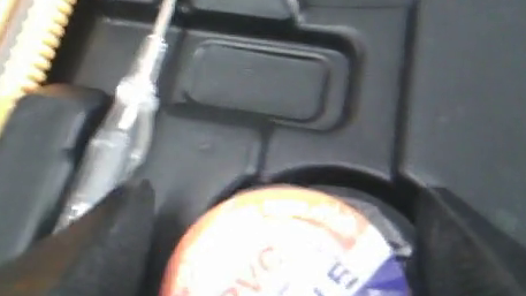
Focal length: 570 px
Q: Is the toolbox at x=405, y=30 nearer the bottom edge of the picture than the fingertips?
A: no
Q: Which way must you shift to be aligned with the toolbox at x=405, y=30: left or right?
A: right
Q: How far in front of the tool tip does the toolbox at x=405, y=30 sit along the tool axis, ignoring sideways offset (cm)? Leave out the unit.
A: 6.0
